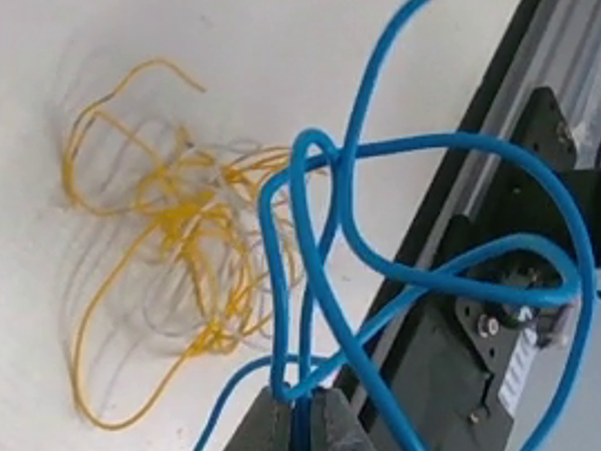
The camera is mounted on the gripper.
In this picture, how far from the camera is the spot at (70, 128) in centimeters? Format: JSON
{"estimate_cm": 31.8}
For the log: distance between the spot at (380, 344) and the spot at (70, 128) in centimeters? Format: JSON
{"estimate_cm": 22.0}
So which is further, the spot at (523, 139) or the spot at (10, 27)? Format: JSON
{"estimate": "spot at (523, 139)"}
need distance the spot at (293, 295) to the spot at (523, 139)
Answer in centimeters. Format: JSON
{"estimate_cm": 23.8}
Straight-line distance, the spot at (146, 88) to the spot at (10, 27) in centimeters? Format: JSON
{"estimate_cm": 6.0}
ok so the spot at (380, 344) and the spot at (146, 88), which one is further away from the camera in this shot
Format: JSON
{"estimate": "spot at (380, 344)"}
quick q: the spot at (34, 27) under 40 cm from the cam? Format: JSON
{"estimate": true}
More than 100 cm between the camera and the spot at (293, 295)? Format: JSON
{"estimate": false}
